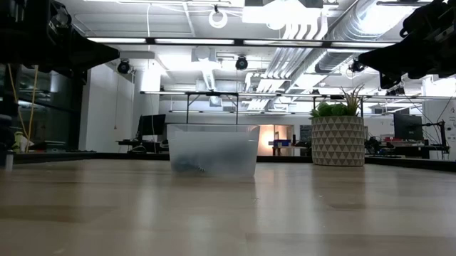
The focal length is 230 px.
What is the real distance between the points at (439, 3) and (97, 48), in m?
0.547
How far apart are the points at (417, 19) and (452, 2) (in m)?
0.045
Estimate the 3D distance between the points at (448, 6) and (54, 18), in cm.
61.9
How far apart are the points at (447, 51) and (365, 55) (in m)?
0.106
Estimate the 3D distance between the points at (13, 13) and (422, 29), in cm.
67.1
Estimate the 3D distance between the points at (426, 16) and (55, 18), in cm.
60.3
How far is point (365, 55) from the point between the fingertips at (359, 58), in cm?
1.0
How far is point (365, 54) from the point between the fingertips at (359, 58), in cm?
1.0
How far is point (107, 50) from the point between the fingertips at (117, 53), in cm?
1.6
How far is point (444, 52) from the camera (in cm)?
30.5
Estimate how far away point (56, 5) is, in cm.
38.7
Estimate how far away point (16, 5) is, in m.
0.387
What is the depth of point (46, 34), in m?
0.312
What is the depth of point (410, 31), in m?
0.407
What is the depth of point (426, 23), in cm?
37.0
